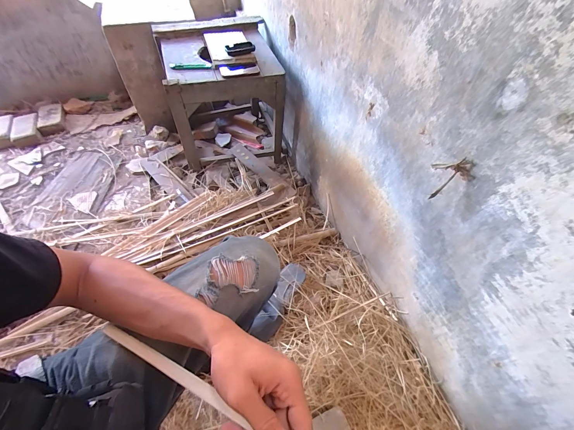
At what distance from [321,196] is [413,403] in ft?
2.396

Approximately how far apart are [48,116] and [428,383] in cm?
201.2

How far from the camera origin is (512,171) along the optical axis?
0.405 metres

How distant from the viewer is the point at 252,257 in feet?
1.306

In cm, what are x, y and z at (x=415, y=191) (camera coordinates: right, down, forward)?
(28.5, -5.1, 60.7)

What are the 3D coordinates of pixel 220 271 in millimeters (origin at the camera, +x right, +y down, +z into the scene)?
(-95, 80, 388)

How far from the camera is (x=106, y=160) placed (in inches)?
51.02

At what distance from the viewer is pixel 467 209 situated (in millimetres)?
497

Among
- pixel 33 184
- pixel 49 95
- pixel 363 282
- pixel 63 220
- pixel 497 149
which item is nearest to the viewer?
pixel 497 149

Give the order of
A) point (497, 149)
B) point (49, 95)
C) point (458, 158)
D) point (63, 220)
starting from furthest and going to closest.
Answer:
point (49, 95) > point (63, 220) > point (458, 158) > point (497, 149)

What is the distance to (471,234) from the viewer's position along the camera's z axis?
1.646 feet

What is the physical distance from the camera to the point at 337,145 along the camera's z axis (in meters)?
0.887

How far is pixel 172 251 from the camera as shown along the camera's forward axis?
924mm

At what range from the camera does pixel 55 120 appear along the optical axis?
1.419m

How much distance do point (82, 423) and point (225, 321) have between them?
15.4cm

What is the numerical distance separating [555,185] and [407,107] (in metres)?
0.291

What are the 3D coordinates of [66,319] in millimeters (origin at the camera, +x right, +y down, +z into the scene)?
(-649, 310, 807)

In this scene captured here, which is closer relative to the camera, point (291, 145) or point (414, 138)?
point (414, 138)

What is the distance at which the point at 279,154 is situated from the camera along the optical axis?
1319 mm

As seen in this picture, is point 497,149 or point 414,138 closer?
point 497,149

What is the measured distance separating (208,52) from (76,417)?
3.794 ft

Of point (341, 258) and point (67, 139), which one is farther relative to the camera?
point (67, 139)

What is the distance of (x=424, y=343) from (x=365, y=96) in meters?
0.667
